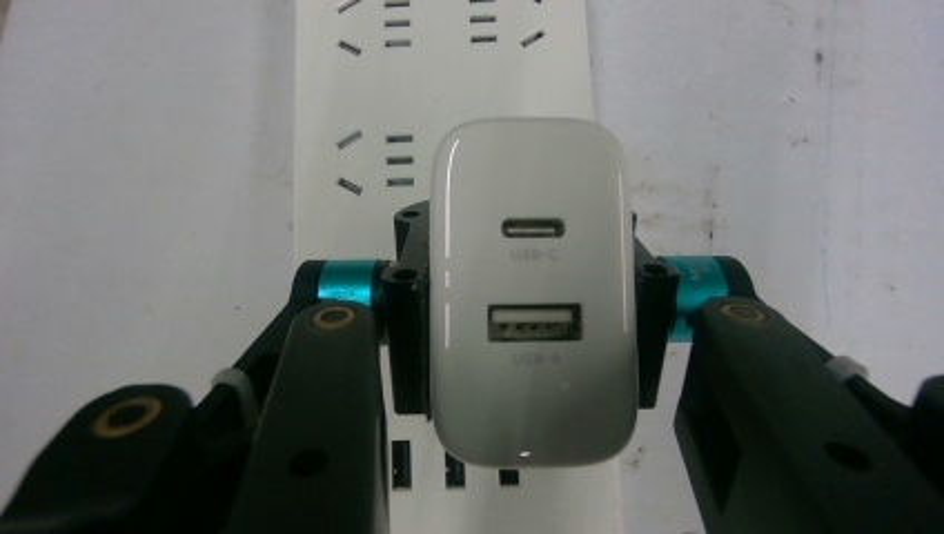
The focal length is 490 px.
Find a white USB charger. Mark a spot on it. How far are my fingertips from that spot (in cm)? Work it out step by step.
Where the fingertips would meet: pixel (510, 294), depth ≈ 11.2 cm
White USB charger: pixel (531, 292), depth ≈ 8.0 cm
Ahead = object depth − fingertip depth = 8.0 − 11.2 = -3.2 cm
Right of the fingertips ≈ 0.1 cm
Down from the fingertips ≈ -0.2 cm
Distance = √(ahead² + right² + down²) = √((-3.2)² + 0.1² + (-0.2)²) = 3.2 cm
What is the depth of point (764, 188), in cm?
16.4
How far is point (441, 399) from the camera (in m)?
0.082
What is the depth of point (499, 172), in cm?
8.3
